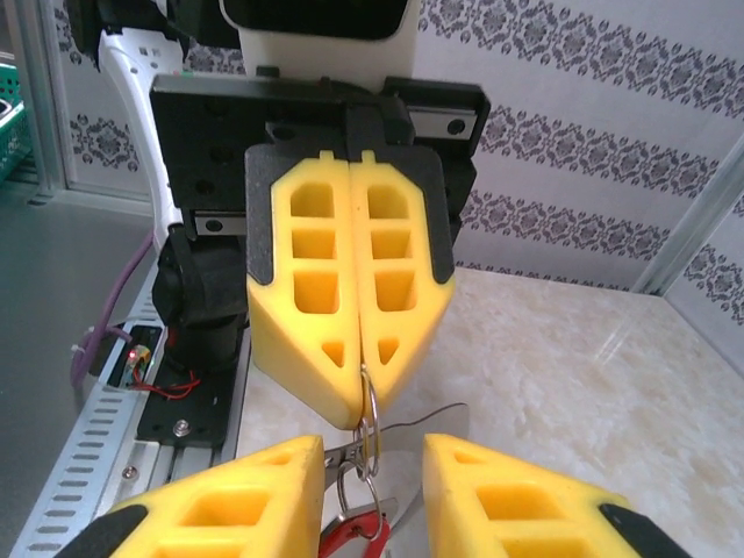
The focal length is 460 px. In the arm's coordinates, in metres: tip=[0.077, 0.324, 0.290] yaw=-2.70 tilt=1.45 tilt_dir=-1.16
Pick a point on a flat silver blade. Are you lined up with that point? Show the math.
Flat silver blade: at (440, 421)
Going straight down, the gripper lands: below the image
Gap right in the image ≈ 0.137 m
Gap up in the image ≈ 0.255 m
Image right, in the arm's axes = (cos(yaw), sin(yaw)) = (cos(-2.70), sin(-2.70)) = (-0.904, -0.427)
Image up, in the arm's axes = (-sin(yaw), cos(yaw)) = (0.427, -0.904)
Move = gap right × image right + gap up × image up = 0.137 × (-0.904, -0.427) + 0.255 × (0.427, -0.904) = (-0.015, -0.289) m
New position = tip + move = (0.077, 0.324) + (-0.015, -0.289) = (0.062, 0.035) m
Distance to move = √((-0.015)² + (-0.289)²) = 0.289 m
Lined up (within 0.02 m)? 0.289 ≥ 0.02, so no
